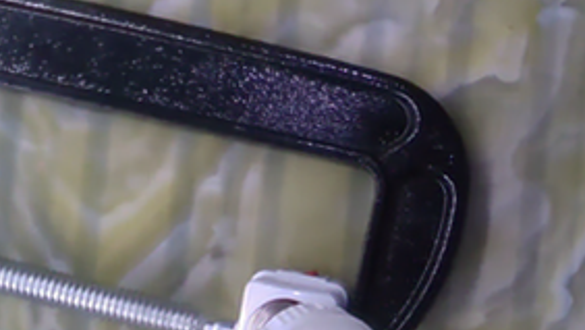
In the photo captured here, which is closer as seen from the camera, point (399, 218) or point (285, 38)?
point (399, 218)

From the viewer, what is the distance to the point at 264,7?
1.444ft

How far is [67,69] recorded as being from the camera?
1.427 feet

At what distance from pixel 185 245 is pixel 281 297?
0.070 meters

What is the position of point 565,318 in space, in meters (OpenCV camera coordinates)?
(0.124, 0.070, 0.414)

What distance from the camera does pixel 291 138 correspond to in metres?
0.421

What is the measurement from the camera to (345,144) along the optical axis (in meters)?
0.417

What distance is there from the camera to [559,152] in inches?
16.46

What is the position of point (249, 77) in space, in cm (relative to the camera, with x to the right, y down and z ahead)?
(-1.8, -3.9, 42.4)

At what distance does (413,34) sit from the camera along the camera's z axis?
16.93 inches

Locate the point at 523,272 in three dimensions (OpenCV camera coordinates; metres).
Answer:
(0.105, 0.049, 0.417)

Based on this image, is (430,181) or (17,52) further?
(17,52)

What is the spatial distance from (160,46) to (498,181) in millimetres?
163

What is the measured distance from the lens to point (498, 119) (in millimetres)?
422

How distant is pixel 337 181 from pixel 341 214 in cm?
1.5

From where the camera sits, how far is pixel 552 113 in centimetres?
42.0

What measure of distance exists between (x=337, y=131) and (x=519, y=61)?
0.298 feet

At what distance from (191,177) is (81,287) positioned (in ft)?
0.220

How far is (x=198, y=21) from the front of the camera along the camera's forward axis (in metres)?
0.444
